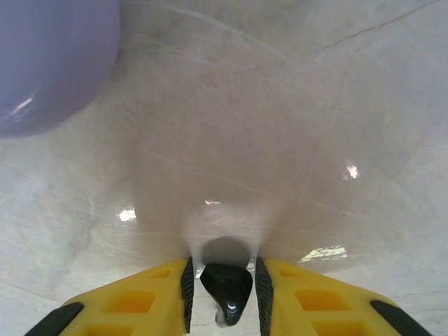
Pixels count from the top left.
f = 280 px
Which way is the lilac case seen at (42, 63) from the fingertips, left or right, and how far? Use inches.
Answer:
1.2 inches to the left
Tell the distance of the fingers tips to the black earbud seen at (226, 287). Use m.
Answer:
0.008 meters
